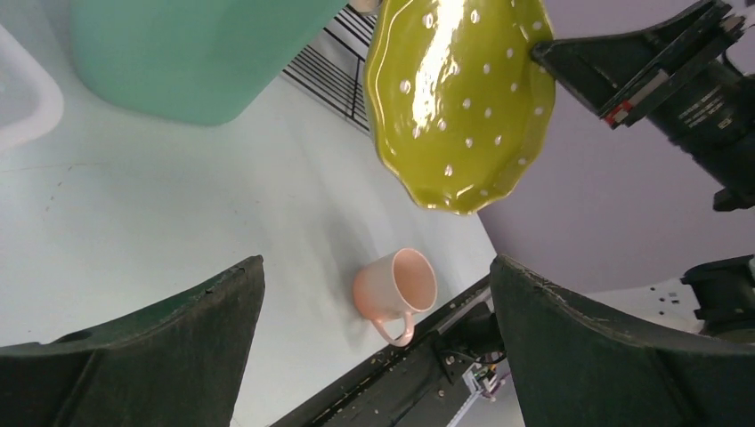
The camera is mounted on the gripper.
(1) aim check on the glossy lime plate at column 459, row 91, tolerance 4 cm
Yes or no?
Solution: no
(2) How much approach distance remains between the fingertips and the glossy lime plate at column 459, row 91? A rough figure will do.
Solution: It's 18 cm.
